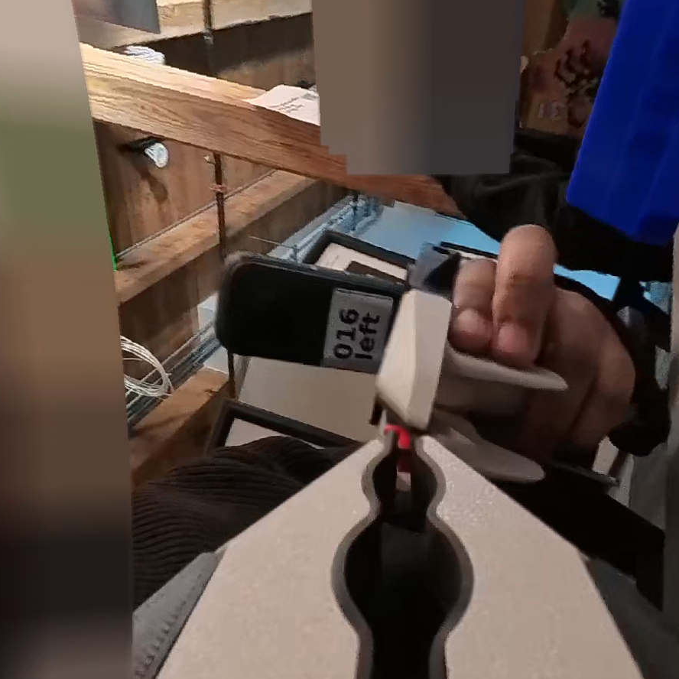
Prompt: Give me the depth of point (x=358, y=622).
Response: Approximately 3.1in.

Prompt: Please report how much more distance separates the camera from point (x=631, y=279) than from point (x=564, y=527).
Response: 30.3in farther.

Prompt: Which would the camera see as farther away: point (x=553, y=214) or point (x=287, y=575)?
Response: Point (x=553, y=214).

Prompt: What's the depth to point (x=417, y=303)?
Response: I'd estimate 7.8in.

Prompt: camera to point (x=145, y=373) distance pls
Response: The camera is 164.5in from point (x=145, y=373).

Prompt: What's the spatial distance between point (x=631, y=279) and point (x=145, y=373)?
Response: ~140.2in

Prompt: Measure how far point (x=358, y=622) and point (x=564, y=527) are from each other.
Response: 11.5in or so.

